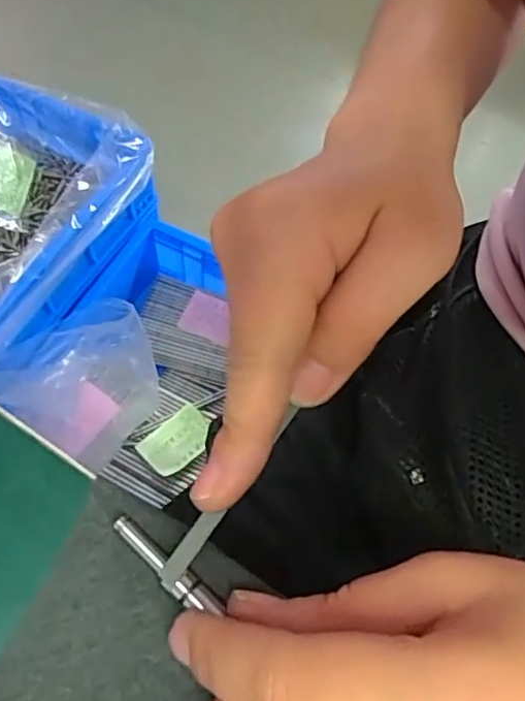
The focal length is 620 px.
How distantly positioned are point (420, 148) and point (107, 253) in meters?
0.70

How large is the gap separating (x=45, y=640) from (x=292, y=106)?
1778 mm

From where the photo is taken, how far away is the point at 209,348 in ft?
2.86

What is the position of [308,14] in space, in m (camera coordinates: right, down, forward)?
(0.123, -0.918, 1.617)

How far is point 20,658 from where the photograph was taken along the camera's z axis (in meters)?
0.16

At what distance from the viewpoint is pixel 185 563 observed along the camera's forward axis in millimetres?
167

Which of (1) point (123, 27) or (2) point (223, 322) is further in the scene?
(1) point (123, 27)

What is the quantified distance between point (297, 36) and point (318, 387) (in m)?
1.72

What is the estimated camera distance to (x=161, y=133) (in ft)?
5.68

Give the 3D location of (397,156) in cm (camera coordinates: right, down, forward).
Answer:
(4.2, -6.2, 19.1)

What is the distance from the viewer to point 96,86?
1.63 meters

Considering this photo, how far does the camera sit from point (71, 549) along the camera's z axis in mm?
175

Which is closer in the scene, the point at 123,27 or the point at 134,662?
the point at 134,662

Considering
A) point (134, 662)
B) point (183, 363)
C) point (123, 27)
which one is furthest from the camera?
point (123, 27)

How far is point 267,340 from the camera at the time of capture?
6.34 inches

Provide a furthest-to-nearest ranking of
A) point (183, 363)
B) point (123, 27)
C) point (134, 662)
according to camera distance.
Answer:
point (123, 27) > point (183, 363) > point (134, 662)

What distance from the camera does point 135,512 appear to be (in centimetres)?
17.7

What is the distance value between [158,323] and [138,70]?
1.02m

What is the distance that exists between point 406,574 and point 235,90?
1705 mm

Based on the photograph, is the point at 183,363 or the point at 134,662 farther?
the point at 183,363

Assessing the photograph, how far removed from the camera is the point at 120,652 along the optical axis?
164mm

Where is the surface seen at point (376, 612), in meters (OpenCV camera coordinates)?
(0.026, 0.060, 0.151)

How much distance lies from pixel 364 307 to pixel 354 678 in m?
0.09
